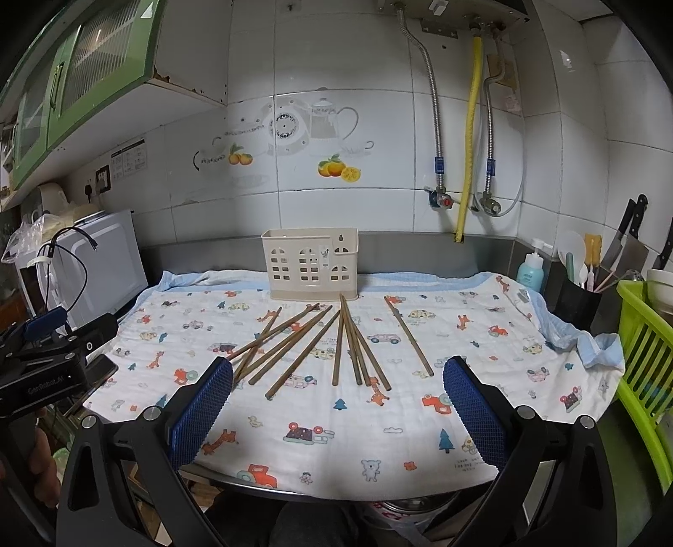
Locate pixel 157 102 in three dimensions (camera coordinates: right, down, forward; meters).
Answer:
(-0.355, -0.365, 0.323)

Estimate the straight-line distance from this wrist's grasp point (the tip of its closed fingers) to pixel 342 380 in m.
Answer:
0.24

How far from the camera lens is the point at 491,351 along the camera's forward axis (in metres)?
0.37

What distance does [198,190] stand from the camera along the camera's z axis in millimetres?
588

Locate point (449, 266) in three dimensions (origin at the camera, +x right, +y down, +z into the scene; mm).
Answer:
(297, -53, 634)

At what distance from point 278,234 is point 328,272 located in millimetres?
144

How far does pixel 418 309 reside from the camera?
1.660 ft

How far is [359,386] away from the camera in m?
0.34

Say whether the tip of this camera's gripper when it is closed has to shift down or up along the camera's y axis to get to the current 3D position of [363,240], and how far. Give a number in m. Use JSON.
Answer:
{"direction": "up", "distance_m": 0.147}

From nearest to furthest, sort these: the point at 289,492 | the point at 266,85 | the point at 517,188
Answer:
1. the point at 289,492
2. the point at 266,85
3. the point at 517,188

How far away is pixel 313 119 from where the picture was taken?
0.51 metres

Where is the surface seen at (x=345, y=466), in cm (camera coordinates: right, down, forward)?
(1.0, 19.1, 22.5)

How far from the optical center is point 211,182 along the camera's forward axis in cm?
58.1

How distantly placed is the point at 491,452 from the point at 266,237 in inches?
19.88

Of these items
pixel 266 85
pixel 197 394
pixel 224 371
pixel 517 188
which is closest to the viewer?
pixel 197 394

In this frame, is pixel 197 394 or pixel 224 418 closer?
pixel 197 394

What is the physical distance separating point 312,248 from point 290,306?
0.13 m

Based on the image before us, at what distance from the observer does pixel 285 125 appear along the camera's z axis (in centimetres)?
52.0

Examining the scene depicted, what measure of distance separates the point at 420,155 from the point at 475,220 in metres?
0.22

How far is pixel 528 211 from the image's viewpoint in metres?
0.53

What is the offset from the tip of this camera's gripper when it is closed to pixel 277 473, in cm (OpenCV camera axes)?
(-6.2, 16.1, 8.7)

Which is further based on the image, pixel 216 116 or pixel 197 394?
pixel 216 116

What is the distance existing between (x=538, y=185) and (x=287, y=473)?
765 millimetres

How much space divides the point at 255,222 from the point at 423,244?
429 millimetres

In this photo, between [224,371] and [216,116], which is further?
[216,116]

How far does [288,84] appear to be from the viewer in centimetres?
47.1

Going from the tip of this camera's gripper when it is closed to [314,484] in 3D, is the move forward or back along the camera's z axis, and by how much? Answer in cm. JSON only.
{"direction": "forward", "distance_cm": 7.6}
